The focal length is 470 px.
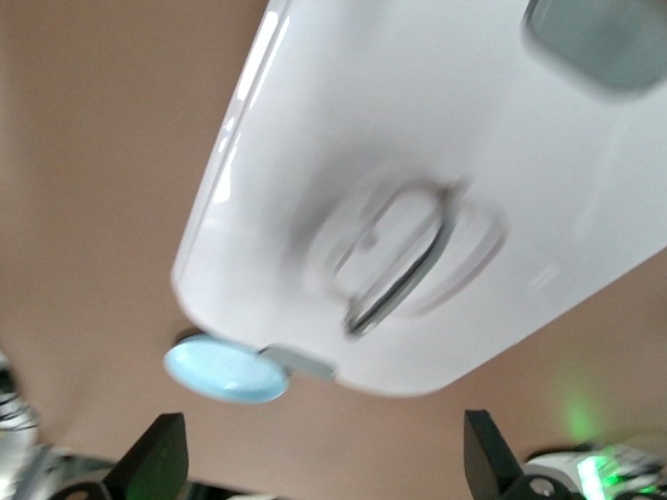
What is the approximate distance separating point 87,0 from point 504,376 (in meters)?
0.623

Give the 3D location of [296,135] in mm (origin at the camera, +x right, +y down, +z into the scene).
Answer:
(-18, -55, 230)

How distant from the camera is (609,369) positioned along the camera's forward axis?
59.4cm

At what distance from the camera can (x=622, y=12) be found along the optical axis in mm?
165

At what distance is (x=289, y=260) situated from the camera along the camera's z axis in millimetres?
299

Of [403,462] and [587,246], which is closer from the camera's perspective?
[587,246]

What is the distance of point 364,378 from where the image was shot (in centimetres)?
39.0

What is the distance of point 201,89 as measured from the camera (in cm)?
39.0

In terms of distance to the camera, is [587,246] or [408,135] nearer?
[408,135]

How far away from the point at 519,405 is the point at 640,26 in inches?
25.20

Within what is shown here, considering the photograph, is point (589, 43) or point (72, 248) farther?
point (72, 248)

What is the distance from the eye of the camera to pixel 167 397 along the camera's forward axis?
85.5cm

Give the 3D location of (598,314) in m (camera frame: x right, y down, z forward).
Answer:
(0.303, 0.074, 0.521)

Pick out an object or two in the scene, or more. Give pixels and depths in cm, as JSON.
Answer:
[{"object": "box", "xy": [476, 138], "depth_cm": 21.3}]

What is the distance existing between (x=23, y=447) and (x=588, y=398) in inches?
50.34

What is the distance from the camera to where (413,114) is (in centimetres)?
21.0

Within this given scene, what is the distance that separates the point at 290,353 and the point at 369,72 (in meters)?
0.242

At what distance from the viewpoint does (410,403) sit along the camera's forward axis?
74.0 centimetres
